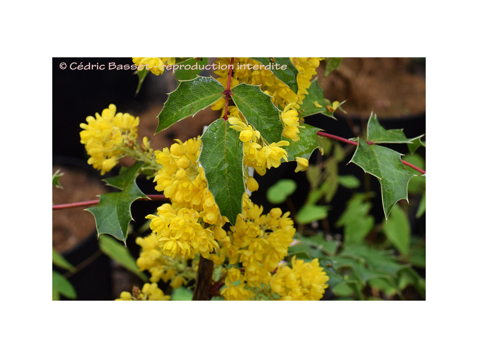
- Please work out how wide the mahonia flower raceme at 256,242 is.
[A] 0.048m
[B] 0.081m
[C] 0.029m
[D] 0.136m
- C
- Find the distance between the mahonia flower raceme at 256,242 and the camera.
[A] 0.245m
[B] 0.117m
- A
